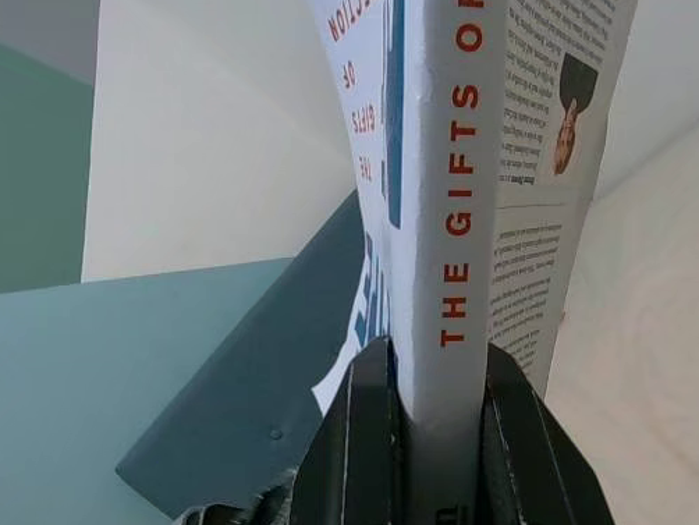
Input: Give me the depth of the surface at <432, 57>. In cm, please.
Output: 6.4 cm
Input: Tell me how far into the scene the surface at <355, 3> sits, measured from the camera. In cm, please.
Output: 13.0 cm
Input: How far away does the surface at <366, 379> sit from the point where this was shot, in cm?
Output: 8.0 cm
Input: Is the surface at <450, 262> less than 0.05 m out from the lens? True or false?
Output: false
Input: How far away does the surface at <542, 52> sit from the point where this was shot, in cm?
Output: 11.5 cm
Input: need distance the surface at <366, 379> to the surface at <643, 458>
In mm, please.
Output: 512 mm
